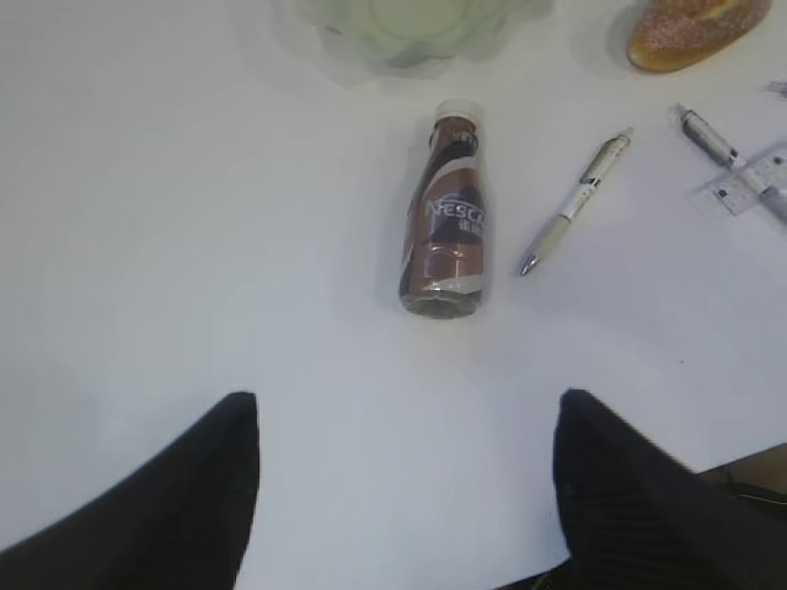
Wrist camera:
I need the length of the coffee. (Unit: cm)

16.6

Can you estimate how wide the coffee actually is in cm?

5.4

